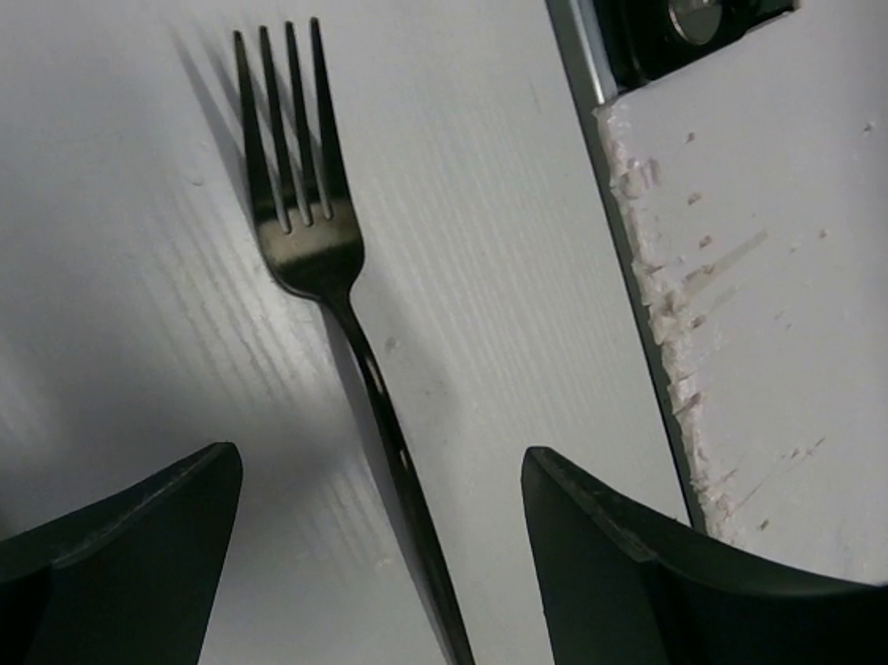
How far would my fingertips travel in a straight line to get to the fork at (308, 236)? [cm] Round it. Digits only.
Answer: 6
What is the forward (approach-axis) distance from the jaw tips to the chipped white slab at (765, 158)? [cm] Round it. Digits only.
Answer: 15
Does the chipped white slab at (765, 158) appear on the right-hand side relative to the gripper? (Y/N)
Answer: Y
